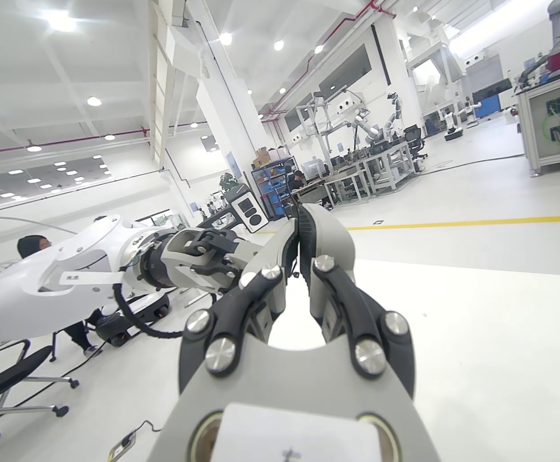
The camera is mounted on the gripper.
[INFO] the table seen at (463, 306)–point (522, 53) distance: 25.8 feet.
[INFO] the table seen at (463, 306) depth: 1.2 feet.
[INFO] point (194, 98) distance from viewpoint: 19.3 feet.
[INFO] measured depth of point (530, 44): 12.0 feet.
[INFO] camera range to point (522, 53): 12.6 feet.
[INFO] camera depth of point (374, 176): 13.0 feet.
